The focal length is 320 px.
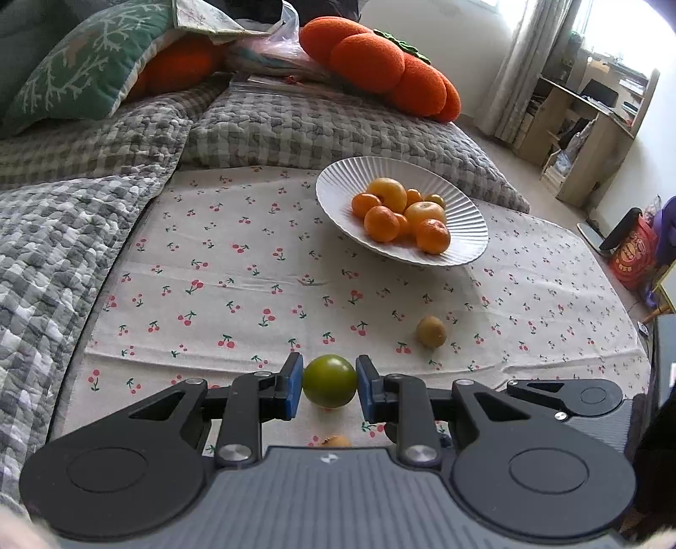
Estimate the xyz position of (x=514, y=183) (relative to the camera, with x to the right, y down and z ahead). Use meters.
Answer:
(1.118, -0.632, 1.576)

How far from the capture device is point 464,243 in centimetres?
33.5

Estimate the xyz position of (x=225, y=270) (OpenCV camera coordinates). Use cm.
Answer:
(-9.9, -1.8, 29.5)

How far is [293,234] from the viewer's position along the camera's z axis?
34.2 centimetres

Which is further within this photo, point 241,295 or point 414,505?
point 241,295

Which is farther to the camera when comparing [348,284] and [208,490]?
[348,284]

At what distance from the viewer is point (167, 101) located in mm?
395

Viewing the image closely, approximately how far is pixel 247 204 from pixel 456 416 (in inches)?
13.39

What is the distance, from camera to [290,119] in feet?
1.339

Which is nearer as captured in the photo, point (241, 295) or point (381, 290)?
point (241, 295)

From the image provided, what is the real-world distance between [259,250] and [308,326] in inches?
4.01

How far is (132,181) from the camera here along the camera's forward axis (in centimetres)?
29.8

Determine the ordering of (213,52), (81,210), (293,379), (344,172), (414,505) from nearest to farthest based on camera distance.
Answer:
(414,505) < (293,379) < (81,210) < (344,172) < (213,52)

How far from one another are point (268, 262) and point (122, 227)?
0.523ft

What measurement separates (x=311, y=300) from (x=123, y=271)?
19.4 centimetres

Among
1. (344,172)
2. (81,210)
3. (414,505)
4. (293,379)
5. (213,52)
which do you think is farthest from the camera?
(213,52)

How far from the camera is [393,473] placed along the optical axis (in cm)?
5.4

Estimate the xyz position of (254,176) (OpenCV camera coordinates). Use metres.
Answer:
(-0.099, -0.152, 0.401)

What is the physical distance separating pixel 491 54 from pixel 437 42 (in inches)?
17.79

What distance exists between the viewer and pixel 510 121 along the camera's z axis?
1.846 m

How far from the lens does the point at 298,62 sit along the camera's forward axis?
0.517m

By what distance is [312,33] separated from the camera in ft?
1.429

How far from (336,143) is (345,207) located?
0.136 metres
